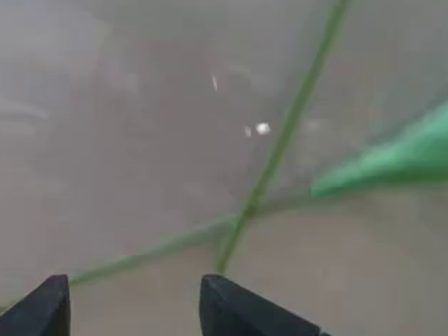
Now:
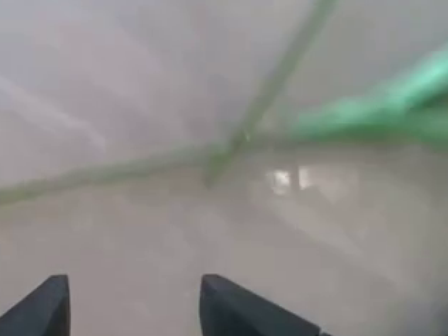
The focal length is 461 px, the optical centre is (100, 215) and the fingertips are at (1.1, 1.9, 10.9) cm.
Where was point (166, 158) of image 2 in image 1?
[161, 243]
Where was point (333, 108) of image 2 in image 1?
[353, 157]
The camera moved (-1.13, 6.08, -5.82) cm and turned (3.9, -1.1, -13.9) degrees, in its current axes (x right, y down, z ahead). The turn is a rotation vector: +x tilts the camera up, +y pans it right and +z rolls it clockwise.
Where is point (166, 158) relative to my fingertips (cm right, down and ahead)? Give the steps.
In image 1: (161, 243)
Lens distortion: small
Corrected for the turn = (161, 243) rotated by (-3.9, 1.1, 13.9) degrees = (158, 290)
Shift in y = 290 − 158 = 132 px
Pixels from centre = 290 − 215 = 75 px
Depth = (focal length × move down − pixels from centre × move ahead) / shift = (461 × 6.08 − 75 × (-5.82)) / 132 = (2802.88 − (-436.5)) / 132 = 3239.38 / 132 = 24.5 cm
Right of the camera = (x − centre x) × depth / focal length = (166 − 100) × 24.5 / 461 = 3.5 cm
Down from the camera = (y − centre y) × depth / focal length = (158 − 215) × 24.5 / 461 = -3.0 cm
From the fingertips = (right, down, depth) − fingertips = (3.5, -3.0, 24.5) − (1.1, 1.9, 10.9) = (2.4, -4.9, 13.6) cm
Would the fingertips close on that exact spot? no
